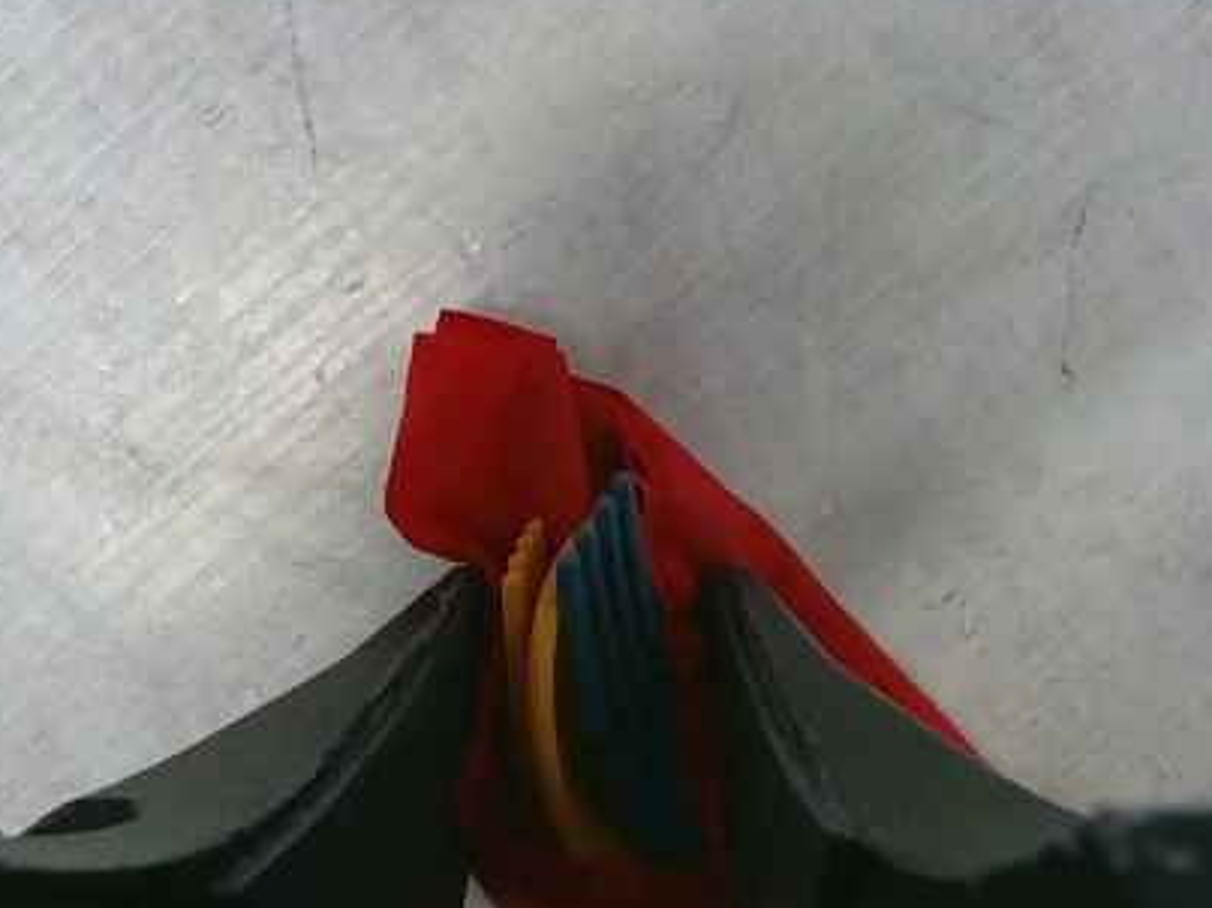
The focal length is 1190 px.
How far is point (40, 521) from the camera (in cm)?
14.8
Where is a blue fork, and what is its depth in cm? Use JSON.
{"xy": [609, 599], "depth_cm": 13.6}
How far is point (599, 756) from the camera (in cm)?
13.4
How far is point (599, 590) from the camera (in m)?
0.134
